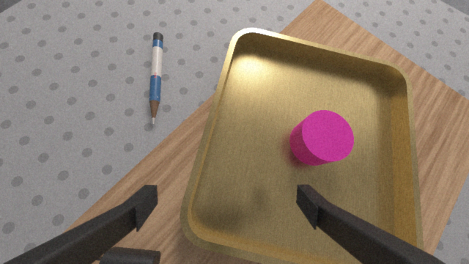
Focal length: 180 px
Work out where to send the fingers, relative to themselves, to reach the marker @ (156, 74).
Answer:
Left 8.9cm, up 10.2cm, forward 11.4cm.
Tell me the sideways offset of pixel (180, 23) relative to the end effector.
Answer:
Left 6.9cm.
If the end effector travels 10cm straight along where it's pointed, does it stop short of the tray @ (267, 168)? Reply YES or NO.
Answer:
NO.
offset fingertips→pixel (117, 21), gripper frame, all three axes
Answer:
Left 15.8cm, up 18.2cm, forward 16.3cm.
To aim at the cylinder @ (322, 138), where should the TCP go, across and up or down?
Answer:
Right 9.8cm, up 2.9cm.
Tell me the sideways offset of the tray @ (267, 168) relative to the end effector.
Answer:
Right 4.6cm.
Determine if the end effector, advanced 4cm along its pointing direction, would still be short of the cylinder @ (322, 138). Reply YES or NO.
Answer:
YES.
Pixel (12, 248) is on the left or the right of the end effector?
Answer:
Left.
